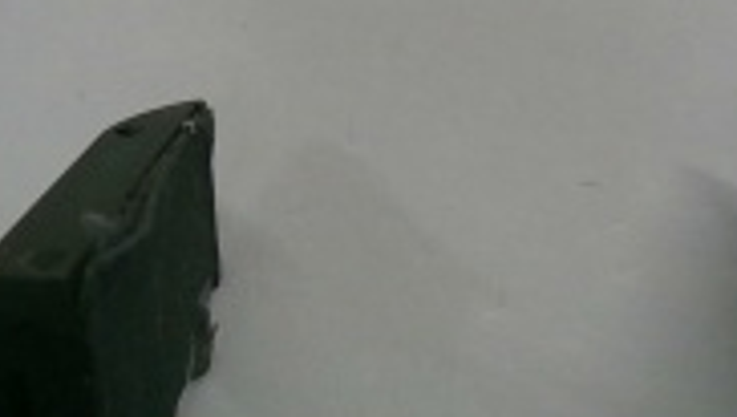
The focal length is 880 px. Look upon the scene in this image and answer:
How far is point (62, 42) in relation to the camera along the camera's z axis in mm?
137

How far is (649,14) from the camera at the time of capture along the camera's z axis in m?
0.136

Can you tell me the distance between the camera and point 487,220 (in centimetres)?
12.4

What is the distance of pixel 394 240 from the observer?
0.123 m

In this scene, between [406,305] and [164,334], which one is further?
[406,305]

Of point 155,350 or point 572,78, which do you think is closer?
point 155,350

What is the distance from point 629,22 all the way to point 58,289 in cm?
10.2

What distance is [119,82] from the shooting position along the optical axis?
0.134m

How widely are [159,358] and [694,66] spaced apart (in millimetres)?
94

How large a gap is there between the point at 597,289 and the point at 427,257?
24 millimetres

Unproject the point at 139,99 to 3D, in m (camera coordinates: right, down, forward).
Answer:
(-0.034, -0.017, 0.133)

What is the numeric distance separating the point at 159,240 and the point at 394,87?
62 millimetres

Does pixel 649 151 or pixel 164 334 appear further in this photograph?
pixel 649 151

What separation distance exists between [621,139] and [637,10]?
0.94 inches

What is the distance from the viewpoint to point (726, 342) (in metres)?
0.117

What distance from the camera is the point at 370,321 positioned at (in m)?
0.119

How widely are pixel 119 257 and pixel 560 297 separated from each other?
0.068 metres

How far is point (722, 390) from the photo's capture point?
0.377 feet

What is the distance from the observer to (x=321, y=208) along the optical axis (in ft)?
0.412

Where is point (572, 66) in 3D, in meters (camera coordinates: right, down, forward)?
(0.032, -0.022, 0.133)

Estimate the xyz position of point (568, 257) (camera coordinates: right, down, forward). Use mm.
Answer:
(28, 7, 122)
